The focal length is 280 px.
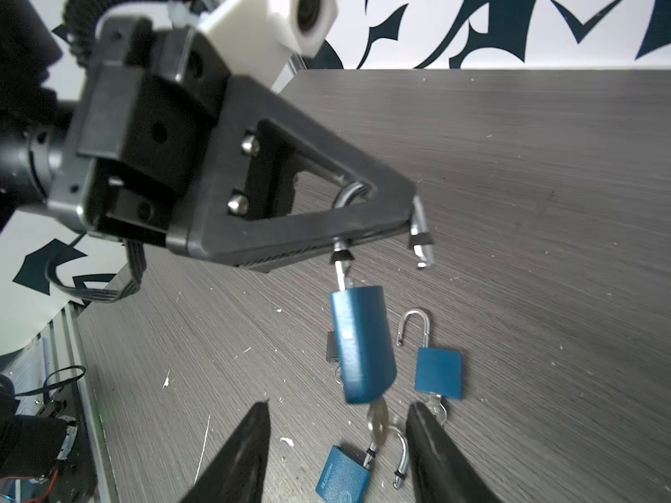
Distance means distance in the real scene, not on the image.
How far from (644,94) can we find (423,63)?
33.2cm

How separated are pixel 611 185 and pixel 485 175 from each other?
0.369 ft

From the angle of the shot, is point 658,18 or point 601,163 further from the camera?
point 658,18

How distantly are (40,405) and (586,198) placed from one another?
2.548 feet

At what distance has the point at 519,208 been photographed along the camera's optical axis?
0.965ft

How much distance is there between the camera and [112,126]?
0.081 metres

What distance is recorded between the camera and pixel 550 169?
0.994 ft

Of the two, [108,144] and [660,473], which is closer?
[108,144]

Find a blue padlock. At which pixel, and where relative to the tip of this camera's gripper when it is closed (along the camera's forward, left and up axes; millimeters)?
[362, 344], offset (-1, -9, 22)

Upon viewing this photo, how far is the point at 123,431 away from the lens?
36.3 centimetres

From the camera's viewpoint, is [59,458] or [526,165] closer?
[526,165]

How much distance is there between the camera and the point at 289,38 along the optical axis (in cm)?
13.6

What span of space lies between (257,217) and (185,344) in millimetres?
360

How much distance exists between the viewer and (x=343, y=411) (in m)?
0.264

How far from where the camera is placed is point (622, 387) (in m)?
0.195

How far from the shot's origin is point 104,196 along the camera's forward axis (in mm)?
87

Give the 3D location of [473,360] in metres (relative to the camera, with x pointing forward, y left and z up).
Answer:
(0.241, -0.119, -0.089)

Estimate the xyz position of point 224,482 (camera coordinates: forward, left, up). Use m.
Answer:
(0.061, 0.024, -0.047)
